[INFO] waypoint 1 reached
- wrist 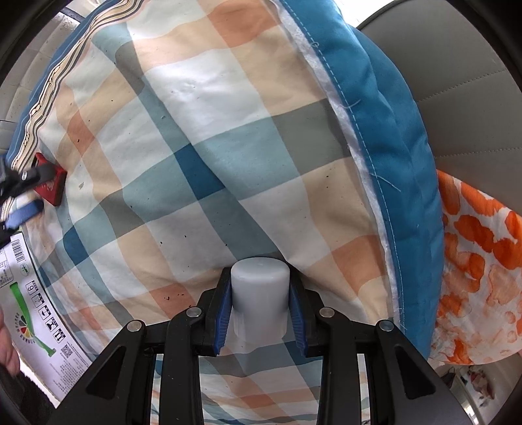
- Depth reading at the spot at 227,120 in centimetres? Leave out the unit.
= 9.9
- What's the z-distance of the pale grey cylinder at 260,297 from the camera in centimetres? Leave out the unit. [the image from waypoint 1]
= 9.3
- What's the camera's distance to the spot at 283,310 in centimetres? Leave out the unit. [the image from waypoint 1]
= 10.1
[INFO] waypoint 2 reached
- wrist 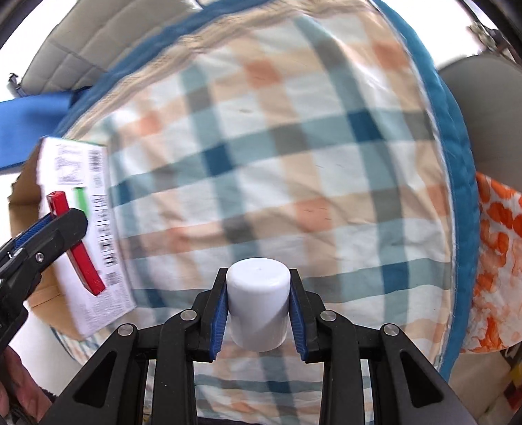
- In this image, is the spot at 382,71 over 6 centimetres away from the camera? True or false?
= true
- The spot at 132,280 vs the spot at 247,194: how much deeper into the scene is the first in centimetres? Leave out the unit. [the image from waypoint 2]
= 5.3
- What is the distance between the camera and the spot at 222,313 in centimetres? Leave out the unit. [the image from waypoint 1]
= 7.5
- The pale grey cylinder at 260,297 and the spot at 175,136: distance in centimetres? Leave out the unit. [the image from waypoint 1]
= 10.6
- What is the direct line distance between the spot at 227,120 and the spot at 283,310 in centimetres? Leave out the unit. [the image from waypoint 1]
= 10.7
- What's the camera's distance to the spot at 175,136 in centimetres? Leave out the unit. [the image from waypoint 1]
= 11.0
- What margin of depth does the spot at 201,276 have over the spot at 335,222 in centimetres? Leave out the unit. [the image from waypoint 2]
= 4.3
